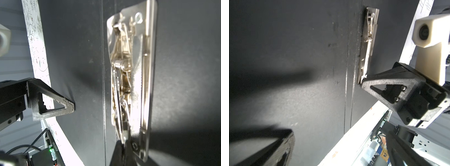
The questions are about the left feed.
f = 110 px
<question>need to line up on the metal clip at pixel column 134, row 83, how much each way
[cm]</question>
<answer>0.8 to the right; 5.3 up</answer>
